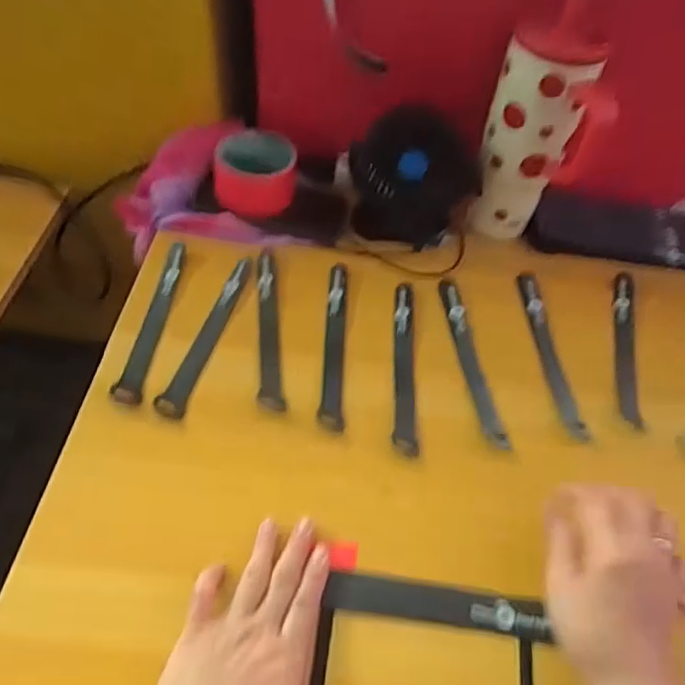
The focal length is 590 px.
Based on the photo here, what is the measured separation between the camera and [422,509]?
18.14 inches

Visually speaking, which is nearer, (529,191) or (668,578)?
(668,578)

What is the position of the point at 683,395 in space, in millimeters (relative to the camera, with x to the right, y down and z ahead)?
(311, 49, 536)

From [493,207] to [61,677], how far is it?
0.565 m

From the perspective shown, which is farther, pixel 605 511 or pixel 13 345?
pixel 13 345

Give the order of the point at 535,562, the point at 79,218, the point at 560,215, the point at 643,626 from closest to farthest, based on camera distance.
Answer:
the point at 643,626, the point at 535,562, the point at 560,215, the point at 79,218

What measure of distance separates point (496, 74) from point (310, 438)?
38.5 cm

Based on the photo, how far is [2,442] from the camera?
40.87 inches

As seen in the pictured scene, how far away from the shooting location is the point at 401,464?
0.483 m

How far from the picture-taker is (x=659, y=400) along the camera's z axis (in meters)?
0.542

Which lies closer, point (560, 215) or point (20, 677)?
point (20, 677)

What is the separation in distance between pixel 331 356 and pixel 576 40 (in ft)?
1.146

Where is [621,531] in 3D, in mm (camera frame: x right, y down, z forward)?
(186, 126, 391)

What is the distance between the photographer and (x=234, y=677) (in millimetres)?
351

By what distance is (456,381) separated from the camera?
54.0cm

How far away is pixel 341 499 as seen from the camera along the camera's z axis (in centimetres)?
46.7

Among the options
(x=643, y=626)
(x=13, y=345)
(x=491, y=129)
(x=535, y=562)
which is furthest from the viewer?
(x=13, y=345)

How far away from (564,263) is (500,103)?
19.5cm

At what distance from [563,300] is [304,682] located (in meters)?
0.451

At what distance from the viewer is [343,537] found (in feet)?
1.473

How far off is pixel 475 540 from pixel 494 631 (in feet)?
0.203

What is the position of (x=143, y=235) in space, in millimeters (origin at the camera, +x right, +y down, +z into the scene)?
(-216, -117, 638)

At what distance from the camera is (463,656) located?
0.404 m
